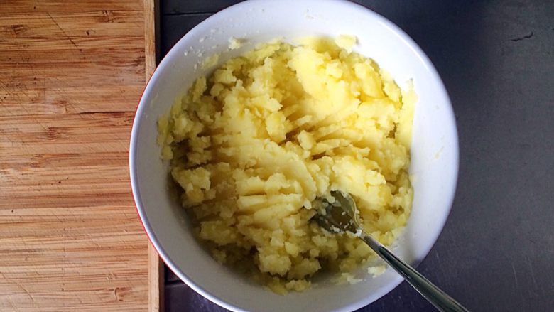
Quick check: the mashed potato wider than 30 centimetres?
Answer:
No.
